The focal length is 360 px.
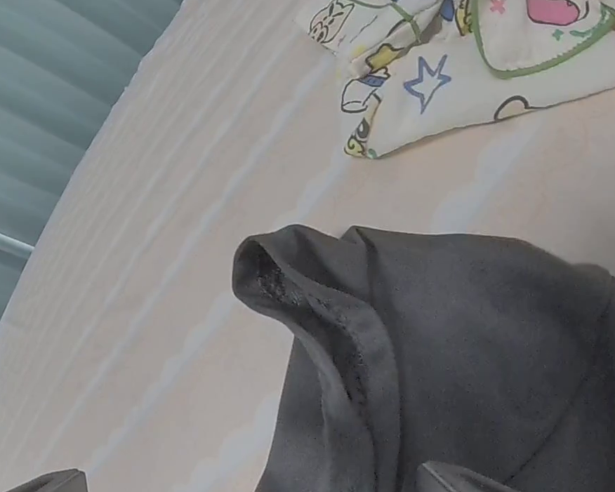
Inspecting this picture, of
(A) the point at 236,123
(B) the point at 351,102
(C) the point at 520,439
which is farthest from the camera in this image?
(A) the point at 236,123

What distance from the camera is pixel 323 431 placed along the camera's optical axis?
121 mm

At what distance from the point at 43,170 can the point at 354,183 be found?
134.3cm

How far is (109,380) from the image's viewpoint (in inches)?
10.48

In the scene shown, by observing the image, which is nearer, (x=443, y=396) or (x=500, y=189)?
(x=443, y=396)

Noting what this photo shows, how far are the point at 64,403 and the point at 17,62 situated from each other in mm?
1157

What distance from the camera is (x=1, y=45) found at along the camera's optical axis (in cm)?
82.3

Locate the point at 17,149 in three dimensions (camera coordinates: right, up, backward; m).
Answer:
(-0.982, 0.370, -1.004)

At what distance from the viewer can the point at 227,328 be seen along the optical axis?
0.20 m

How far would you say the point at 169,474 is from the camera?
17.5 centimetres

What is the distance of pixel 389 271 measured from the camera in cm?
13.4

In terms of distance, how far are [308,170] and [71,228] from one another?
58.7 cm

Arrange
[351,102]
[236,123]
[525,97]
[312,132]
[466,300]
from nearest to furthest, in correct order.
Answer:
1. [466,300]
2. [525,97]
3. [351,102]
4. [312,132]
5. [236,123]

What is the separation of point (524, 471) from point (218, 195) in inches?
9.63

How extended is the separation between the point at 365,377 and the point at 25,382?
2.018 ft

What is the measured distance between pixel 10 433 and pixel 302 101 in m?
0.67

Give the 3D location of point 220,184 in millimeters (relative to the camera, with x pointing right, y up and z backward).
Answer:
(-65, 47, -272)

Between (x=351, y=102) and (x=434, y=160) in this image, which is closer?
(x=434, y=160)

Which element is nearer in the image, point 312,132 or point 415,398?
point 415,398

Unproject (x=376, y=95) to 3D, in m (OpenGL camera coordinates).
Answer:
(0.033, 0.069, -0.165)

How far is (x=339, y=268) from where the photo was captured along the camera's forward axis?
0.14 m

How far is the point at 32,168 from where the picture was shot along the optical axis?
1.07 metres

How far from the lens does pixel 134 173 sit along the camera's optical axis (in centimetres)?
44.2
